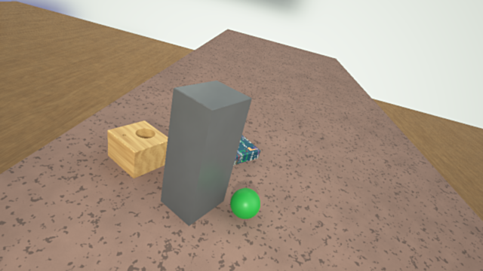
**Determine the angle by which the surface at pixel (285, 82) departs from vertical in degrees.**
90

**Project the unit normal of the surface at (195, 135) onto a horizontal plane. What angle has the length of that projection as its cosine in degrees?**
0

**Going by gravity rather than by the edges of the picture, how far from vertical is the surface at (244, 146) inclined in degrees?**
90

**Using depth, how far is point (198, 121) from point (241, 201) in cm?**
13

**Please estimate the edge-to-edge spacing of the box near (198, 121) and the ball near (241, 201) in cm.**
1

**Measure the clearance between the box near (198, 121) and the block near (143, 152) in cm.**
6

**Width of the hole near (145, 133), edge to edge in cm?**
3

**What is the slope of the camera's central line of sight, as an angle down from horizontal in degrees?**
29

